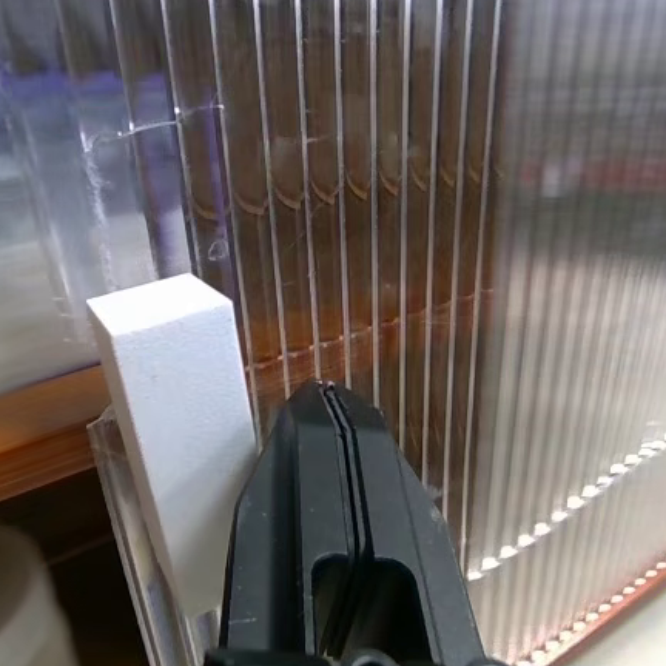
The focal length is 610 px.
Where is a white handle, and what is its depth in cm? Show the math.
Location: (168, 424)
Edge pixels: (129, 460), (255, 432)
Size in the image = √((255 - 129)² + (460 - 432)²) = 129 px
Physical size ≈ 1.9 cm
Distance = focal length · physical size / size in the image = 610 · 1.9 / 129 = 9.0 cm
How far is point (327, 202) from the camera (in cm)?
14.2
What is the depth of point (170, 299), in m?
0.09
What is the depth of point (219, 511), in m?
0.09
